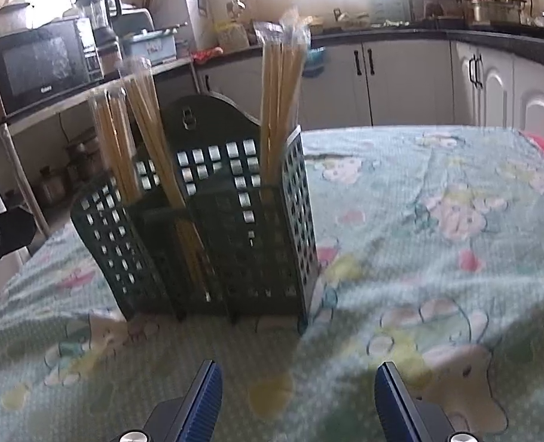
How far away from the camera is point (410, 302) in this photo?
231 millimetres

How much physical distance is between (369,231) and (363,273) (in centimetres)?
6.5

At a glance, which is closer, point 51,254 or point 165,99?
point 51,254

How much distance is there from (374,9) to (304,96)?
31.17 inches

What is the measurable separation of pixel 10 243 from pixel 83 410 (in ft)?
0.51

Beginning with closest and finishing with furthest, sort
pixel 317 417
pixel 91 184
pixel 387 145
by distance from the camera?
pixel 317 417, pixel 91 184, pixel 387 145

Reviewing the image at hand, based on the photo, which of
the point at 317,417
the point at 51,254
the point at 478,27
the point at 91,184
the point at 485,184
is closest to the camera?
the point at 317,417

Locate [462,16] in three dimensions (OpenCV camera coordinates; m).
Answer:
(1.016, -1.203, 1.631)

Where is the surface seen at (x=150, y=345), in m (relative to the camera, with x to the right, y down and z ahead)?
(-0.098, 0.095, 0.267)

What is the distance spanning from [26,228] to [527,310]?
27.9 centimetres

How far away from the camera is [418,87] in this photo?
61.81 inches

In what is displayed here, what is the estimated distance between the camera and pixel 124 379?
9.41 inches

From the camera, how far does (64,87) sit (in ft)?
3.38

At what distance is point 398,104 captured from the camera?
5.389 ft

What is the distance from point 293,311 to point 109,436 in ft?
0.53

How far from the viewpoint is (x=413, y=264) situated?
11.15 inches

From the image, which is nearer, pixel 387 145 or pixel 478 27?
pixel 387 145

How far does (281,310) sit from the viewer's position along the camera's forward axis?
264 mm

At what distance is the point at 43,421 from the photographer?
0.21m

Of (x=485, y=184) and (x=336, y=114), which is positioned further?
(x=336, y=114)

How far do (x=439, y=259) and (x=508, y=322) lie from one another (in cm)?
10.6

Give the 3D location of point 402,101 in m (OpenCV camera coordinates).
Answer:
(0.609, -0.591, 1.627)

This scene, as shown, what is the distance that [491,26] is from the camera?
38.41 inches
